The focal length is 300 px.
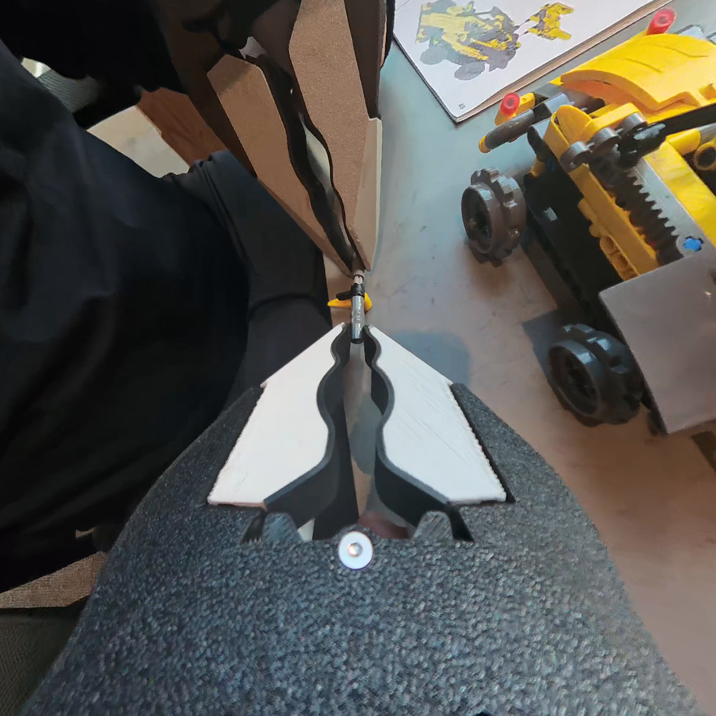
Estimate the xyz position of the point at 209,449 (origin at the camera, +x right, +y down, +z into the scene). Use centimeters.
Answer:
(-3.7, 2.3, 7.4)

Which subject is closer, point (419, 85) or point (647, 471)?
point (647, 471)

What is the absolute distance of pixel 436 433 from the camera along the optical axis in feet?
0.260

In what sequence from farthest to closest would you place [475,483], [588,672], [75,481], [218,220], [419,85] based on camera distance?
[218,220] > [75,481] > [419,85] > [475,483] > [588,672]

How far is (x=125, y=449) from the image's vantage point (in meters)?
0.228

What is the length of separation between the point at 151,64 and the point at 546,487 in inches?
16.18

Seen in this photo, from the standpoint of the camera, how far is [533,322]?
144 mm

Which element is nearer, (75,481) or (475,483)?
(475,483)

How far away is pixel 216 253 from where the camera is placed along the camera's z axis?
28.8 centimetres

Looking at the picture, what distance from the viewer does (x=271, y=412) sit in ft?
0.281

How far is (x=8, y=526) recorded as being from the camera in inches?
8.21

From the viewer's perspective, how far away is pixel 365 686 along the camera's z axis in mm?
38

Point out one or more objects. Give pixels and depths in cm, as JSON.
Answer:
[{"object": "open instruction booklet", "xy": [484, 46], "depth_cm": 17.9}]

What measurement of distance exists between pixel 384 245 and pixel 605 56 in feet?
0.370

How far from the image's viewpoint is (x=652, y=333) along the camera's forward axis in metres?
0.079

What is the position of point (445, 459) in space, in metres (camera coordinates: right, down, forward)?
(0.021, 0.025, 0.072)

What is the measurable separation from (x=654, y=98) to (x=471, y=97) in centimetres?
10.4

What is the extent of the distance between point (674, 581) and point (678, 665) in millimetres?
27
